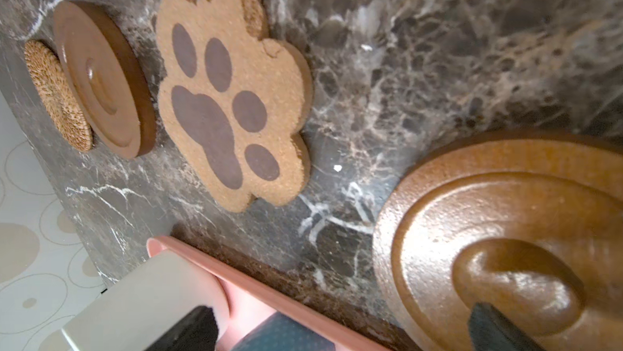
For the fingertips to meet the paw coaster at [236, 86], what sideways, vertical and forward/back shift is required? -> Left: 51 mm, up: 61 mm, forward: 76 mm
